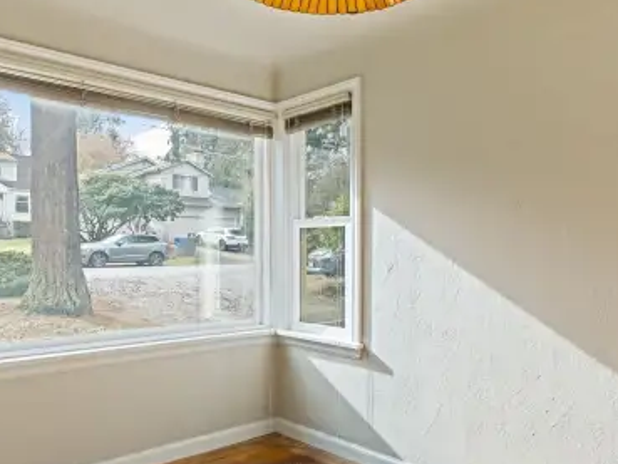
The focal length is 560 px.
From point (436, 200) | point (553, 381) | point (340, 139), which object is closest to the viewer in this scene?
point (553, 381)

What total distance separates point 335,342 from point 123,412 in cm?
118

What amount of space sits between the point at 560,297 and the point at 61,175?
2313mm

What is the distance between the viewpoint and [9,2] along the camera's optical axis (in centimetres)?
245

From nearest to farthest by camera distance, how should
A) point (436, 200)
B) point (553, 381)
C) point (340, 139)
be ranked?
point (553, 381) < point (436, 200) < point (340, 139)

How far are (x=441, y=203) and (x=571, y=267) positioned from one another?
0.64m

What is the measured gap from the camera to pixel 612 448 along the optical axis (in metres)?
2.14

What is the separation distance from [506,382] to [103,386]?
74.1 inches

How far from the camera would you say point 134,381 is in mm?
2827

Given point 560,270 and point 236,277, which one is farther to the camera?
point 236,277

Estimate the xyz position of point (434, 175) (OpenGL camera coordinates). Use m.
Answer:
(0.58, 0.26, -2.72)

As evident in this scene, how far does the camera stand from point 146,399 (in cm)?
287

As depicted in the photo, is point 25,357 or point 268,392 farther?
point 268,392

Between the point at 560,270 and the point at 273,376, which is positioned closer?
the point at 560,270

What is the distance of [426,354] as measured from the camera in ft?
8.86

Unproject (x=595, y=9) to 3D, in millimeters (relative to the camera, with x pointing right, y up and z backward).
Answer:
(1071, 834, -2263)

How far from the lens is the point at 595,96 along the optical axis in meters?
2.25

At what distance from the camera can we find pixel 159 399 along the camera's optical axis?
115 inches

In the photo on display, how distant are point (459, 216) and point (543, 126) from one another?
503 millimetres

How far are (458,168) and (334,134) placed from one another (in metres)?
0.86

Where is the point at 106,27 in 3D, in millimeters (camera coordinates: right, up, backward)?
(-1002, 1002, -2767)

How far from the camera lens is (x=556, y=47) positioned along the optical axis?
7.72 feet

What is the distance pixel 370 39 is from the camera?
2.97m
